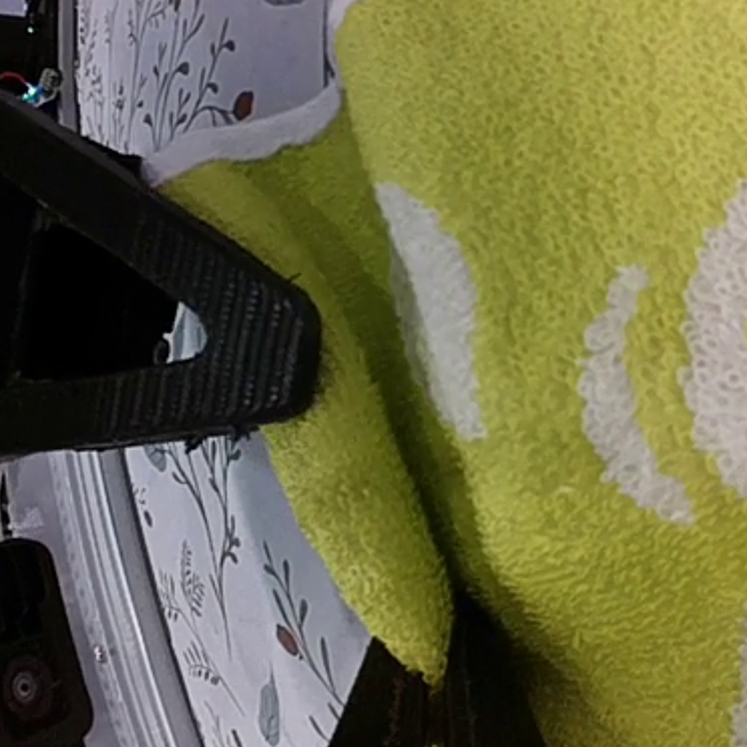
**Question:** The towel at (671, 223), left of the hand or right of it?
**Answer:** right

